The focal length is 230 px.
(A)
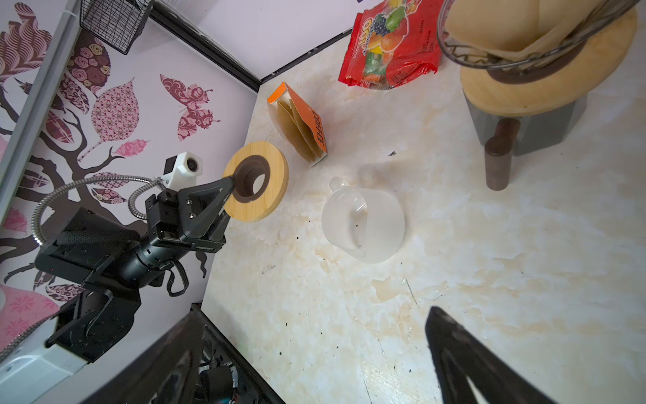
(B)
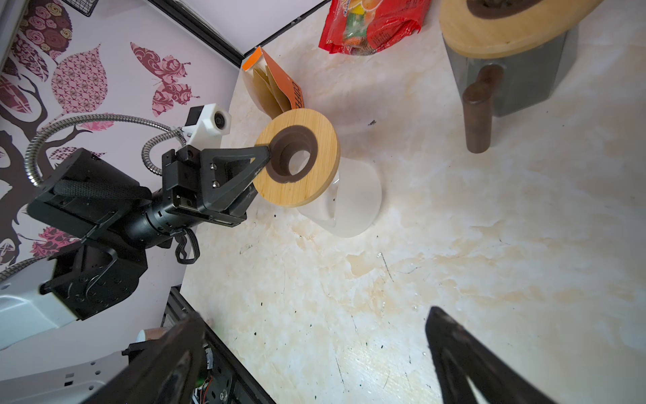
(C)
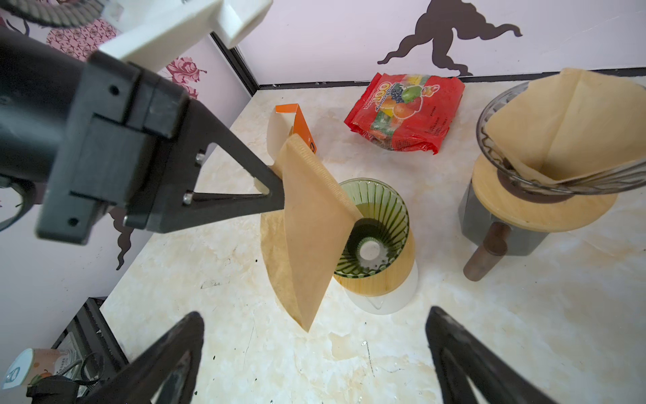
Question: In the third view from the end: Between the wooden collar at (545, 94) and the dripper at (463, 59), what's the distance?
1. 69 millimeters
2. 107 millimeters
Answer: 1. 69 millimeters

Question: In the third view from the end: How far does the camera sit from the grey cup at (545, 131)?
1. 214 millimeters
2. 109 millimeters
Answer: 1. 214 millimeters

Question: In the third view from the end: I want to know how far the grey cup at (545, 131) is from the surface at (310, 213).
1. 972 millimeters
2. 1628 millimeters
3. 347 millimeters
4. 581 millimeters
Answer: 3. 347 millimeters

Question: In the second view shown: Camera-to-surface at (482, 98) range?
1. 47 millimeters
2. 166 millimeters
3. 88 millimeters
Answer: 2. 166 millimeters

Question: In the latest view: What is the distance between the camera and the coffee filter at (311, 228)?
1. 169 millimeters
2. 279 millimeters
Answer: 1. 169 millimeters

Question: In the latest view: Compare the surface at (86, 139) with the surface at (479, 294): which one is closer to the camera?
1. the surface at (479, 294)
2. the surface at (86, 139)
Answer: 2. the surface at (86, 139)

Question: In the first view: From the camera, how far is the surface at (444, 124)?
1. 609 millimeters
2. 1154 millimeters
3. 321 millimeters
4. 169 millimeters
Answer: 3. 321 millimeters

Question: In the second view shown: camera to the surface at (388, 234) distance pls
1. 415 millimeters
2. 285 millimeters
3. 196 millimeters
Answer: 2. 285 millimeters

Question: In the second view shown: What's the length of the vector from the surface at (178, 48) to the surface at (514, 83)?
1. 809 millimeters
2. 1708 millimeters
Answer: 1. 809 millimeters

